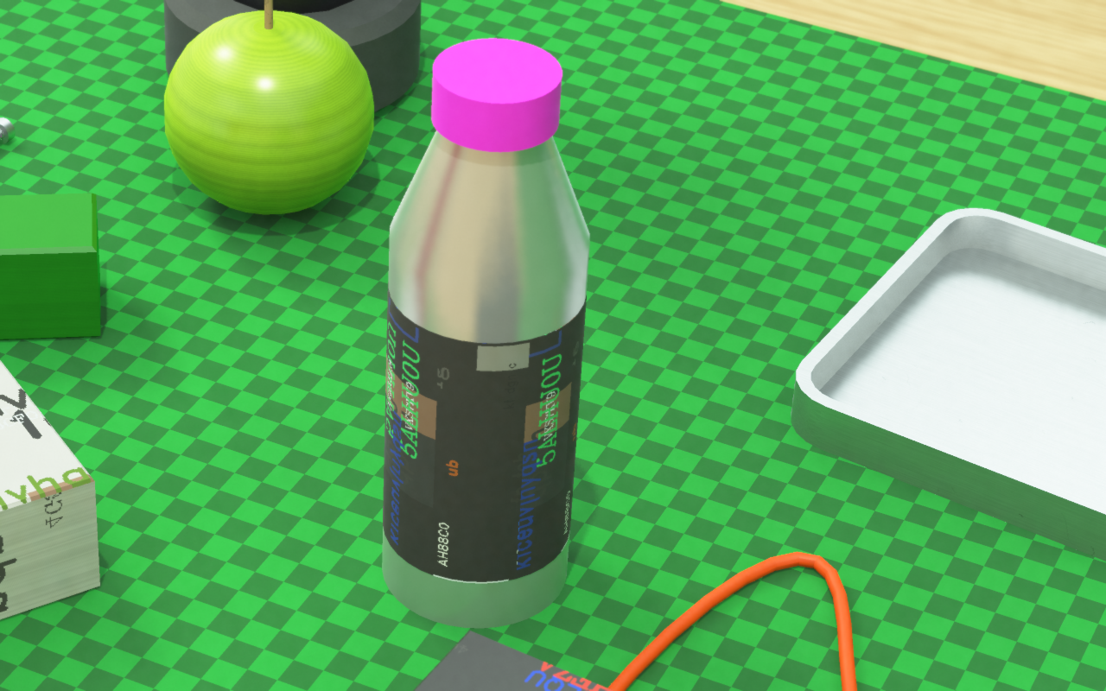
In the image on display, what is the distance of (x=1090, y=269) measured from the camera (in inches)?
34.25

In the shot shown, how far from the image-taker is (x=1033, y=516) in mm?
776

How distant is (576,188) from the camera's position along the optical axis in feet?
2.98

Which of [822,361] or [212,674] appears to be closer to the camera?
[212,674]

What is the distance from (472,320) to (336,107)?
0.638ft

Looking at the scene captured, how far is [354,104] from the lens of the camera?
2.832ft

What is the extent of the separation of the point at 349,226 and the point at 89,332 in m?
0.10

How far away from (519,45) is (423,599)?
5.85 inches

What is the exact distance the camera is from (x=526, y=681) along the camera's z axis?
0.61 metres

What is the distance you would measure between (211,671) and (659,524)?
13.1cm

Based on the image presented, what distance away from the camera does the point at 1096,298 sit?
0.87 meters

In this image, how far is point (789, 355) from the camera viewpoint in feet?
2.76

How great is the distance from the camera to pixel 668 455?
2.618 feet

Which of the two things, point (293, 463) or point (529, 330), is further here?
point (293, 463)

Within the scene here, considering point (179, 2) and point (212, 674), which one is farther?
point (179, 2)

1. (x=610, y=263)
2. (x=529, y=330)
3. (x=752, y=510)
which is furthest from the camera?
(x=610, y=263)

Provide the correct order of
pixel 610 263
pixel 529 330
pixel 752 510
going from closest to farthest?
pixel 529 330 → pixel 752 510 → pixel 610 263

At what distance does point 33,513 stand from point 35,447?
21mm

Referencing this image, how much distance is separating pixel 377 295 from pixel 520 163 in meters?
0.19

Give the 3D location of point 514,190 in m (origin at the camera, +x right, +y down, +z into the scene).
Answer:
(-0.009, -0.036, 0.669)

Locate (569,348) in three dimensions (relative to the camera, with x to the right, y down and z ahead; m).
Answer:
(0.004, 0.001, 0.698)

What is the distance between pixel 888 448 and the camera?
791mm

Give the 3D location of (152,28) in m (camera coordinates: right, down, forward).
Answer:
(-0.136, -0.107, 0.978)
